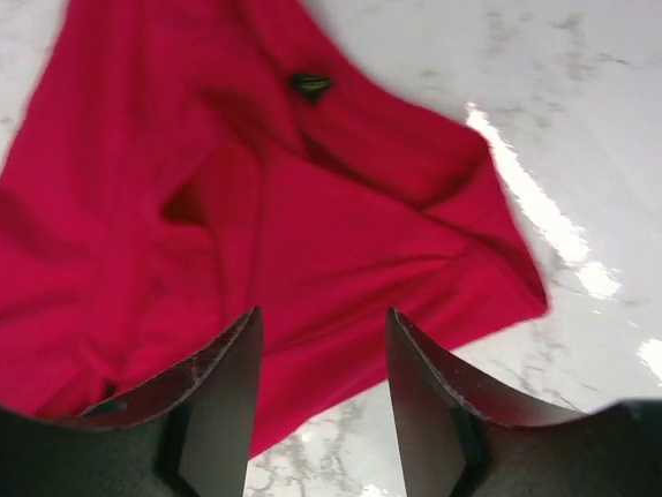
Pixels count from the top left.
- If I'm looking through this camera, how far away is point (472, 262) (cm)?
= 21.1
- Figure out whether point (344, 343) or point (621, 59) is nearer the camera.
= point (621, 59)
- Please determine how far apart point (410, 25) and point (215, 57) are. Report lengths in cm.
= 8.3
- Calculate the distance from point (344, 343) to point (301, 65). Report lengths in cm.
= 13.7
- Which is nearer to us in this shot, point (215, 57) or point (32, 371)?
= point (215, 57)
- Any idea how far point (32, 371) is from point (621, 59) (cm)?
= 35.7
